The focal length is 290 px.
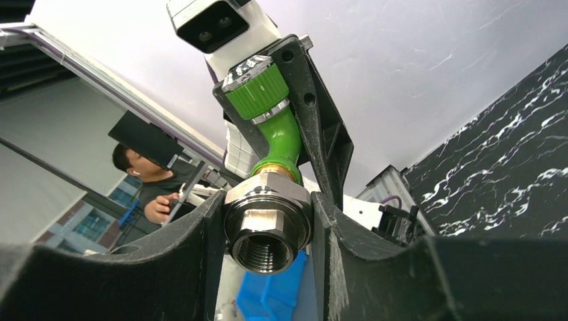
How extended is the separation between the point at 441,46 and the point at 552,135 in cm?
29.5

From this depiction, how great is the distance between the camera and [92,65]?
0.681 meters

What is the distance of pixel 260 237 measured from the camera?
0.129 m

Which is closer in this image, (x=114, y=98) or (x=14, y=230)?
(x=114, y=98)

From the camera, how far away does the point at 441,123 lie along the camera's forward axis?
75.9 centimetres

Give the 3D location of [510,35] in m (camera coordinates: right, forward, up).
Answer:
(0.515, 0.656, 0.292)

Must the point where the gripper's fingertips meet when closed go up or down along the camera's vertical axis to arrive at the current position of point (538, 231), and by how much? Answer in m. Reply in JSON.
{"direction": "down", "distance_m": 0.089}

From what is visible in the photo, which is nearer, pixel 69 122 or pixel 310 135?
pixel 310 135

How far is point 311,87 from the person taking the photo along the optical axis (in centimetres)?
19.8

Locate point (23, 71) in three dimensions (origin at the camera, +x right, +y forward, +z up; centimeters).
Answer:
(-254.7, 279.9, 90.0)

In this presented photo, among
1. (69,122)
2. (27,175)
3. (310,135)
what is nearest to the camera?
(310,135)

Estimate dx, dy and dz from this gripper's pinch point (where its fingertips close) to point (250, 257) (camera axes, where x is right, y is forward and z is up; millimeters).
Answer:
(-7, -24, -23)

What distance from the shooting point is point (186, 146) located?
764 mm

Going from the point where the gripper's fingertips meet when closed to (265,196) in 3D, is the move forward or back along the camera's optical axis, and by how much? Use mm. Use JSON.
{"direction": "back", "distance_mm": 29}

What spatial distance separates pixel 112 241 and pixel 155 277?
318.4cm

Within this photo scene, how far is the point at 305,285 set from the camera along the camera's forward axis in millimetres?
829

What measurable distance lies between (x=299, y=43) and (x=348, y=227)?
0.144 m

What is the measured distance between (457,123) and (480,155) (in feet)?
0.471

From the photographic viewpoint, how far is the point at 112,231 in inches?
109.04

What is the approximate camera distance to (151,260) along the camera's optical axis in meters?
0.061

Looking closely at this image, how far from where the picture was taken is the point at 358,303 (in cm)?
6.3

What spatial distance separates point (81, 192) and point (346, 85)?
2997 mm

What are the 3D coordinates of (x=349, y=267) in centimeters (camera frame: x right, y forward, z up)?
(1.5, 6.7, -2.4)

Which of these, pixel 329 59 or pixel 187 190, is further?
pixel 187 190

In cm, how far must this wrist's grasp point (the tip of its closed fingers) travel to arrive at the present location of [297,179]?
2.0

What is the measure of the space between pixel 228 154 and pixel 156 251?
440 mm

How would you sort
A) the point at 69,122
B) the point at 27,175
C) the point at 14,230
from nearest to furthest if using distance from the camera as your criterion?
the point at 14,230
the point at 27,175
the point at 69,122
